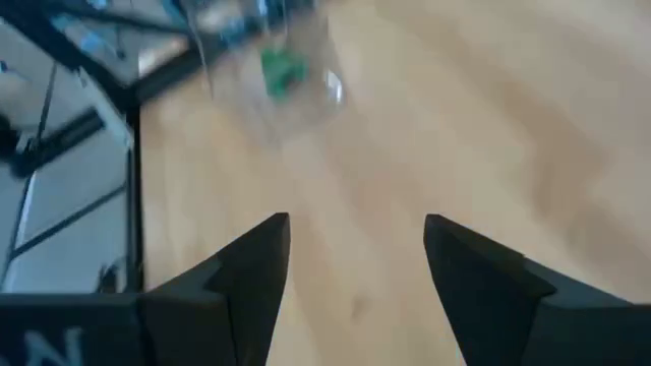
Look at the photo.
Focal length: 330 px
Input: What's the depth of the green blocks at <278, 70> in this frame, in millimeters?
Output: The green blocks at <278, 70> sits about 504 millimeters away.
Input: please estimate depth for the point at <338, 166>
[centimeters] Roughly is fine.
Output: Close to 40 centimeters.
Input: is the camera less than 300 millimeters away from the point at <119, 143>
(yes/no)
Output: No
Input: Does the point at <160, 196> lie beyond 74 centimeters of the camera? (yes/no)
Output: No
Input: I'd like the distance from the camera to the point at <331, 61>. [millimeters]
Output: Roughly 506 millimeters.
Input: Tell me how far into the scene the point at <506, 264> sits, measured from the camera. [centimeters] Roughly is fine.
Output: 7 centimeters from the camera.
